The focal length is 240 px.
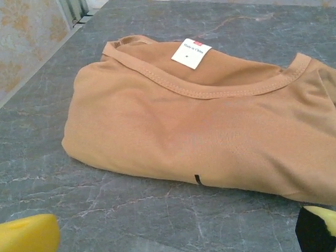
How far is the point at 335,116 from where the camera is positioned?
0.17 m

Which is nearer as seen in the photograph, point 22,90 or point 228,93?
point 228,93

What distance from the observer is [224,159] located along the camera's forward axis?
159mm

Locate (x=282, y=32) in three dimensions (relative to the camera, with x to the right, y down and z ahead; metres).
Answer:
(0.155, -0.126, 0.324)

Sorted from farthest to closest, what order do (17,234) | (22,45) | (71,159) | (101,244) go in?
(22,45) → (71,159) → (101,244) → (17,234)

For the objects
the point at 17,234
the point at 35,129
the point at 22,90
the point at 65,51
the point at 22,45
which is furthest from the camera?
the point at 22,45

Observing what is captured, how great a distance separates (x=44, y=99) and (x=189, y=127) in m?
0.18

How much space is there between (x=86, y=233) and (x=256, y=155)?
12.8cm

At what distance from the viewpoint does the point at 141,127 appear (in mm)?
187

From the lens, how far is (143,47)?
23.2 cm

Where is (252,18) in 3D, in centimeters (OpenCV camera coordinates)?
(12.5, -16.0, 35.8)

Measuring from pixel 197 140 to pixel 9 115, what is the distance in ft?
0.69

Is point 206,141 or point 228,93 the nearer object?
point 206,141

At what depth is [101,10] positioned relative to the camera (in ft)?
1.39

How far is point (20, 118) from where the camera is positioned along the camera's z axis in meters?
0.26

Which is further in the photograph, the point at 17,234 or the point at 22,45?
the point at 22,45

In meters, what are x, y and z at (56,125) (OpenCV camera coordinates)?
(-0.111, 0.000, 0.244)

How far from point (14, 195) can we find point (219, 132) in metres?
0.17

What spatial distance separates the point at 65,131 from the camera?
20.4 centimetres

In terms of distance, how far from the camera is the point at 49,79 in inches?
11.74

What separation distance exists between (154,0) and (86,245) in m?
0.40

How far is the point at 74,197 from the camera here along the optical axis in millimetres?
189

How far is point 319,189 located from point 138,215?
0.396 ft
